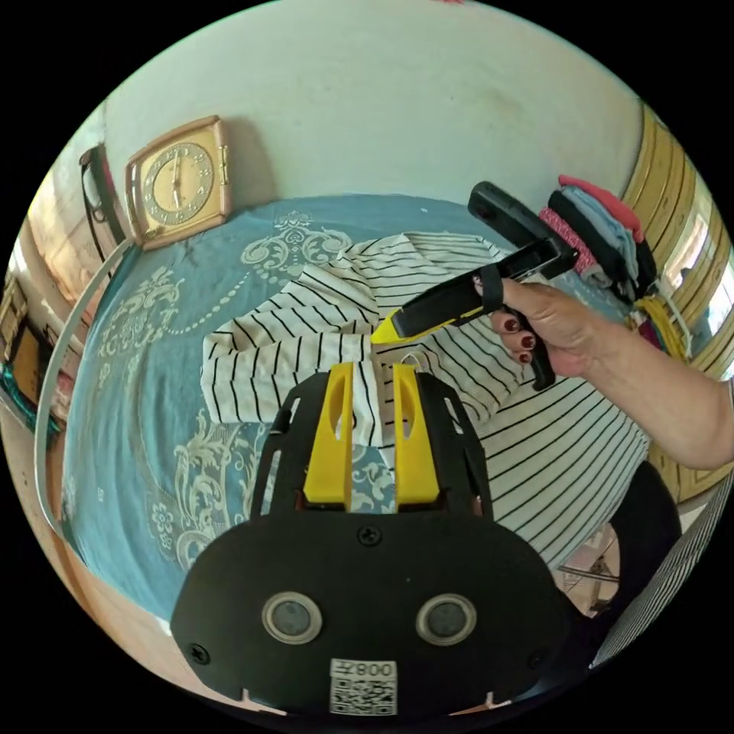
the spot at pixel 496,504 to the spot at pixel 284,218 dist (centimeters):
84.6
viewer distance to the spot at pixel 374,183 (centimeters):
63.1
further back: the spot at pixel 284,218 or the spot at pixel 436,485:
spot at pixel 284,218
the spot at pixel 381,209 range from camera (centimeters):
59.2
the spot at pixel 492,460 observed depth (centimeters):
25.6
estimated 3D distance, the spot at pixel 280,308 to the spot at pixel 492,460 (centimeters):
40.4
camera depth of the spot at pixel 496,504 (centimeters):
22.6
